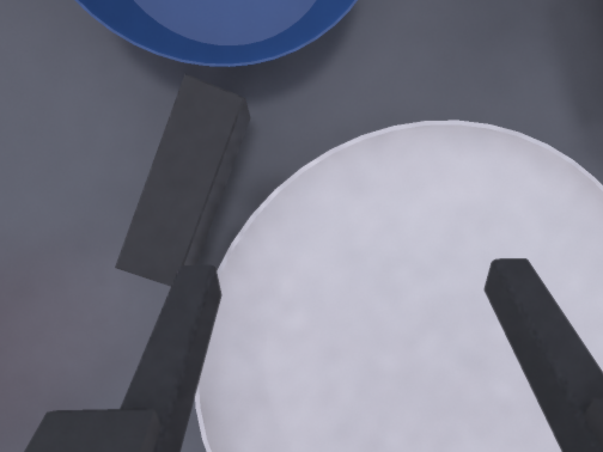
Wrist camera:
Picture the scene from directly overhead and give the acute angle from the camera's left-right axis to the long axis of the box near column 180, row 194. 69 deg.
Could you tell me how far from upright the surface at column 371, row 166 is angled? 66 deg.
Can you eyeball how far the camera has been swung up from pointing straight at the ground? 5 deg.
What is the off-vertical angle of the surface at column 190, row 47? 37 deg.
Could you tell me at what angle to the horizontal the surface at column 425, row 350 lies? 0 deg.
